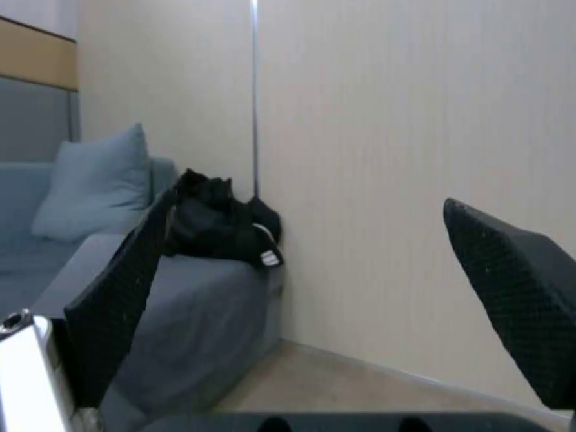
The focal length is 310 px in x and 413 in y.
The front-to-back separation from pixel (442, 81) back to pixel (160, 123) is 20.1 inches.
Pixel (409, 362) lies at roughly 39.9 inches from the camera.
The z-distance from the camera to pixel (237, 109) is 48.7 inches.
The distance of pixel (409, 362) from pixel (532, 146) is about 23.0 inches.
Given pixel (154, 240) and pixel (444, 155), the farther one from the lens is pixel (444, 155).
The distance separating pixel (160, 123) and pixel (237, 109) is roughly 16.5 inches.
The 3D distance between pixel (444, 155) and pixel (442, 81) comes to 6.3 inches.
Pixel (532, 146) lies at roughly 32.8 inches from the camera.
